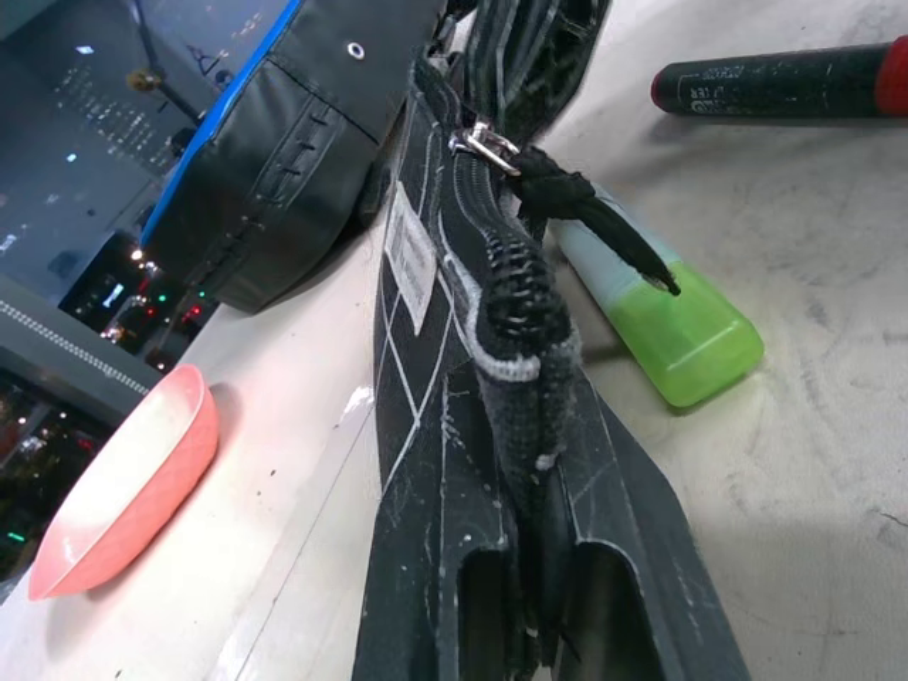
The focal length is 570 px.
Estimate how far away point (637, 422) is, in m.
0.140
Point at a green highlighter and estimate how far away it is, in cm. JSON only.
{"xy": [691, 341], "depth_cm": 12.8}
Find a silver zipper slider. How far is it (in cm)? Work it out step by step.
Pixel: (480, 141)
Edge pixels: (456, 132), (512, 155)
Size in the image = √((512 − 456)² + (155 − 132)²) = 61 px
Physical size ≈ 1.1 cm
Depth = focal length × physical size / size in the image = 570 × 1.1 / 61 = 10.3 cm
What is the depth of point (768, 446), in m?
0.115
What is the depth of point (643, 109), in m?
0.239
